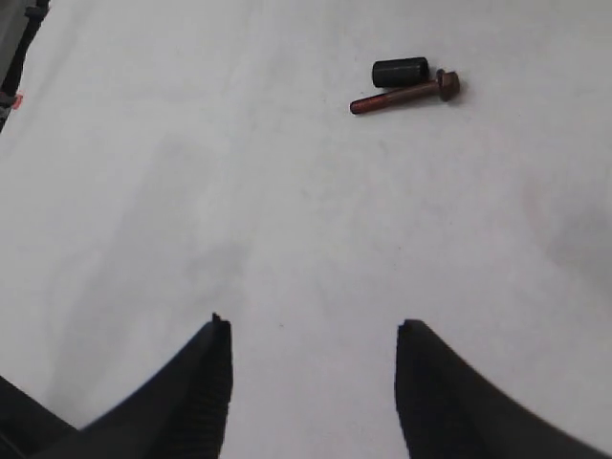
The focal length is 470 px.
> The spot at pixel (474,85) is how far from the camera?
11.6 inches
> Distance of the spot at pixel (281,184) from the lens?
13.9 inches
> Which has the larger distance to the camera, the spot at pixel (579,371) or the bolt at (402,96)?
the bolt at (402,96)
> Which is the more faraway one, the spot at pixel (140,75) or the spot at pixel (535,128)?
the spot at pixel (140,75)
> Say the depth of the spot at pixel (358,161).
12.7 inches
> what depth is the spot at pixel (273,157) at
14.3 inches
